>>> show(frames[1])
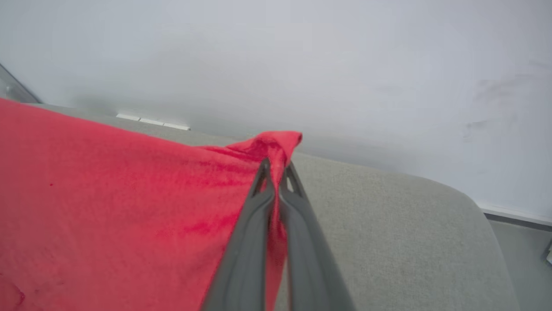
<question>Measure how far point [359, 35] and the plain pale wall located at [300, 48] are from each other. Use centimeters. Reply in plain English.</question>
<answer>That's roughly 10.1 centimetres.</answer>
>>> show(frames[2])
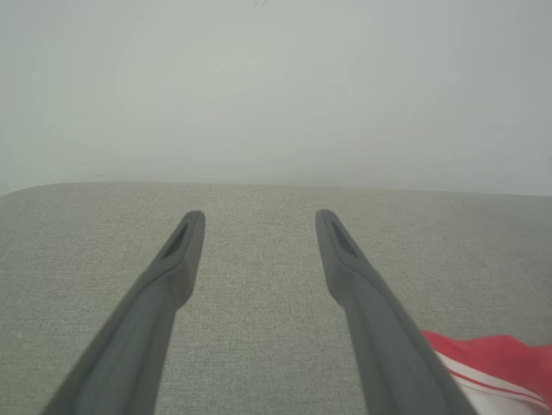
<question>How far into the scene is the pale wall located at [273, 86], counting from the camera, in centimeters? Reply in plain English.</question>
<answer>Its depth is about 53.6 centimetres.</answer>
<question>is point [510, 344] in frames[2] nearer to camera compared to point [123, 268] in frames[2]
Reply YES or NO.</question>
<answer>YES.</answer>
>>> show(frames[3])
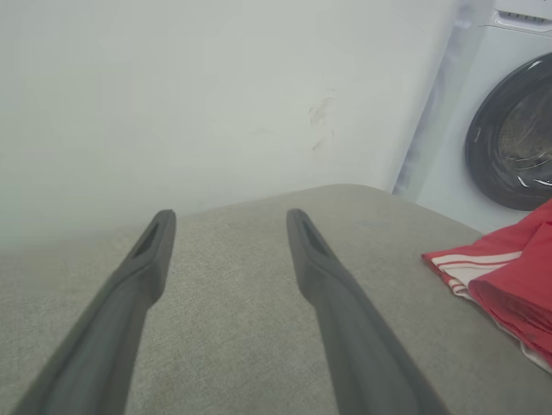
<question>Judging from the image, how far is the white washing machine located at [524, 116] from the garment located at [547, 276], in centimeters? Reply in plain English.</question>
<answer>That's roughly 87.9 centimetres.</answer>
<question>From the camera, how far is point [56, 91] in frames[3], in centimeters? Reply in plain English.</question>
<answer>Close to 35.7 centimetres.</answer>
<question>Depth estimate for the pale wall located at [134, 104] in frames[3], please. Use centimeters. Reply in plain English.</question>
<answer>The depth is 43.2 centimetres.</answer>
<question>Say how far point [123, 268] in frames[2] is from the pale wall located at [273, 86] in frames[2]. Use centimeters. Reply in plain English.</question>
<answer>About 41.9 centimetres.</answer>
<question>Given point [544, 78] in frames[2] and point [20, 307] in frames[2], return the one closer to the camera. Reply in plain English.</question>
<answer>I'd say point [20, 307] in frames[2].</answer>
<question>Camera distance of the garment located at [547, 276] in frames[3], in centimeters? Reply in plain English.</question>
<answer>27.5 centimetres or so.</answer>
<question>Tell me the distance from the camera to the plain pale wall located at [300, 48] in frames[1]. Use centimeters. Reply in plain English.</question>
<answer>39.0 centimetres.</answer>
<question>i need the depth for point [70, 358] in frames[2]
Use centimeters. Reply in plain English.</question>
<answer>Roughly 20.6 centimetres.</answer>
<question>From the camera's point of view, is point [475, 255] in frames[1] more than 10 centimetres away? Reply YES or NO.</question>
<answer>YES.</answer>
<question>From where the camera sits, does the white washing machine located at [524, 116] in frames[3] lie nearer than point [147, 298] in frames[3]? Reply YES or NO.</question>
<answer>NO.</answer>
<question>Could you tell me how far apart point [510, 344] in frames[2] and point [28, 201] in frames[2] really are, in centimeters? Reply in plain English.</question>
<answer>They're about 56.8 centimetres apart.</answer>
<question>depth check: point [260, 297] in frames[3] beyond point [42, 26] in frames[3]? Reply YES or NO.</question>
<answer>NO.</answer>
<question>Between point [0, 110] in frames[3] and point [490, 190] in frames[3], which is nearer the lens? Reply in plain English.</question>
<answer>Point [0, 110] in frames[3], by the look of it.</answer>
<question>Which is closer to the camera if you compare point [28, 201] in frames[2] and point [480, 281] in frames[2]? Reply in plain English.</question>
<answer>Closer: point [480, 281] in frames[2]</answer>
